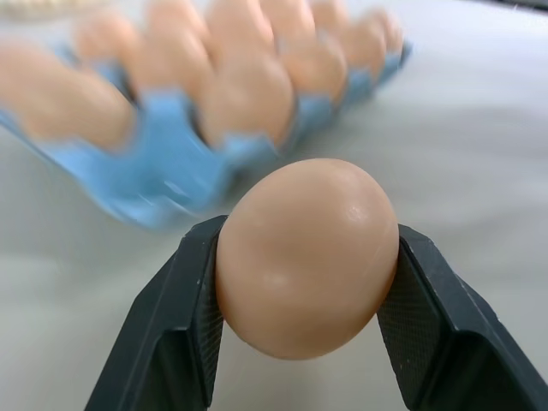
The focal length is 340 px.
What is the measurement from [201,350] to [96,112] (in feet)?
0.344

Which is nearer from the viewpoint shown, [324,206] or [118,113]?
[324,206]

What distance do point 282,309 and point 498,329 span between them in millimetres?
40

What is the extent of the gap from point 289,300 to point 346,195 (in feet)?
0.084

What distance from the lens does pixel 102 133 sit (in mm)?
128

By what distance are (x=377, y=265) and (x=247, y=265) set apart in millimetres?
27

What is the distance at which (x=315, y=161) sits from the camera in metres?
0.082

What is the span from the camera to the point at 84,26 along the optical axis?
169mm

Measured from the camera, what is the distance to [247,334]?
2.85 inches

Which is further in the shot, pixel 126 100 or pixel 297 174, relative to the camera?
pixel 126 100

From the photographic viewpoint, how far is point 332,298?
2.67 inches

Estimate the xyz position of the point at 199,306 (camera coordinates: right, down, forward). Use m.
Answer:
(-0.014, 0.019, 0.063)

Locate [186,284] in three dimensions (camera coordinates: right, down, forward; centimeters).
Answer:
(-1.7, 1.5, 6.5)

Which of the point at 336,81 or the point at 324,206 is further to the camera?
the point at 336,81

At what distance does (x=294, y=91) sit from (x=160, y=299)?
0.122 meters

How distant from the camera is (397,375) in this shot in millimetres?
77

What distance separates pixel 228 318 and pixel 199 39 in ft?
0.465

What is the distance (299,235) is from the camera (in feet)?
0.230

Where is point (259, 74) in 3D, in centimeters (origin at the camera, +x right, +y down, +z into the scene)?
(-0.6, -5.5, 14.1)

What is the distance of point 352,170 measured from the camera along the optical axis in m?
0.081

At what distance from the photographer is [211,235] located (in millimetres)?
80
